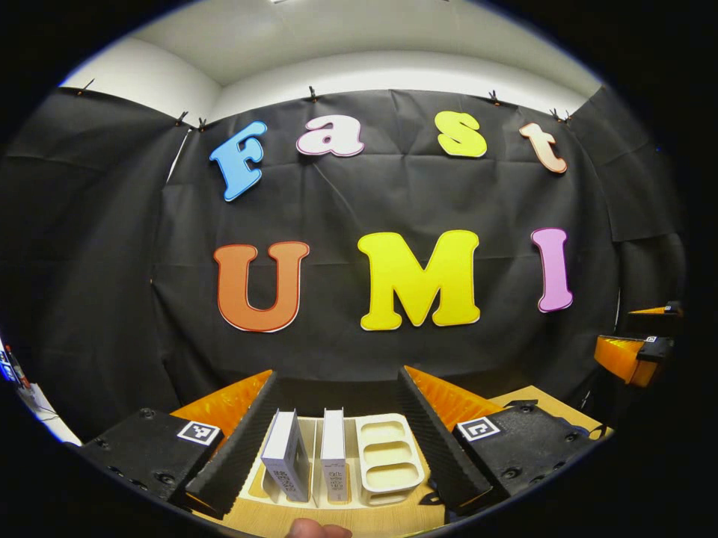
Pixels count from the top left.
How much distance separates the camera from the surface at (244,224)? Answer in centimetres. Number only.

62.1

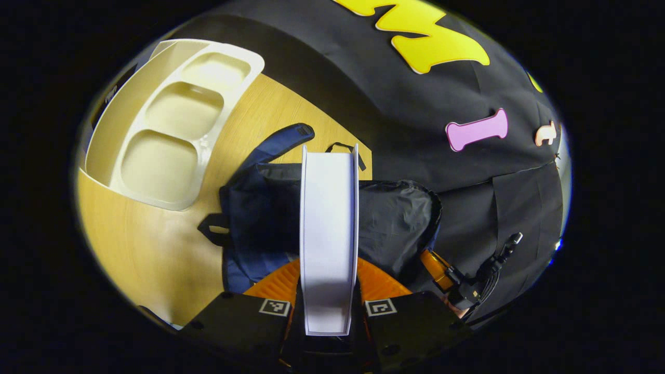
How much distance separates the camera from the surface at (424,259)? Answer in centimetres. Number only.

25.7

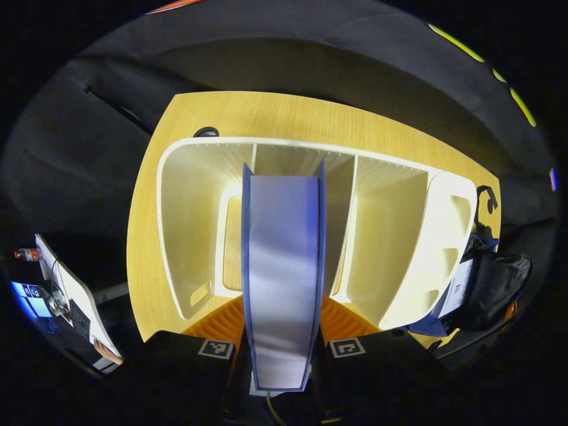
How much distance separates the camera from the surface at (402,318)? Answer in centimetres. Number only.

17.3

